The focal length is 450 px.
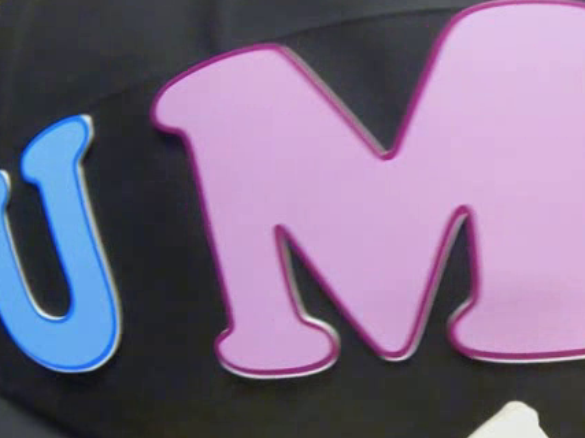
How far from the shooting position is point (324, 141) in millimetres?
316

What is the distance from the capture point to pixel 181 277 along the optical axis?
391mm

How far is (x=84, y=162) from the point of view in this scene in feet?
1.357

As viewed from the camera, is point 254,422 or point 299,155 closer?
point 299,155

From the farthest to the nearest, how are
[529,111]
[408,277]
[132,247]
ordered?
1. [132,247]
2. [408,277]
3. [529,111]

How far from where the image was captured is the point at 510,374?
0.289 meters

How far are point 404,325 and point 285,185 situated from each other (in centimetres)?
14.9

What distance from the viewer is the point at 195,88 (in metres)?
0.354

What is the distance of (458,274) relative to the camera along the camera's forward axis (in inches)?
11.37

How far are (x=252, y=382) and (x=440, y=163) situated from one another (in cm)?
27.8

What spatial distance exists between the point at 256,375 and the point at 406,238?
20.0 centimetres

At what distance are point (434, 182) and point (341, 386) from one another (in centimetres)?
21.2

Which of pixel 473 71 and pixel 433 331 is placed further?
pixel 433 331

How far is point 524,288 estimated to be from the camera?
0.270 meters

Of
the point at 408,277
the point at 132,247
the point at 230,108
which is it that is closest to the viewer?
the point at 408,277

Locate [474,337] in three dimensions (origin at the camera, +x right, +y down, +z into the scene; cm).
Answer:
(13.3, 9.7, 29.1)

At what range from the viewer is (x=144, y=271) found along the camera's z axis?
408mm

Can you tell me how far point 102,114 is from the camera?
404 mm

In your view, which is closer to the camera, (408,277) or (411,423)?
(408,277)

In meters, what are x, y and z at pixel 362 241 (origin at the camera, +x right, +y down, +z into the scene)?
(0.050, 0.018, 0.313)

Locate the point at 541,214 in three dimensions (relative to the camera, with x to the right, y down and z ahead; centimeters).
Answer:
(16.3, -1.1, 26.1)
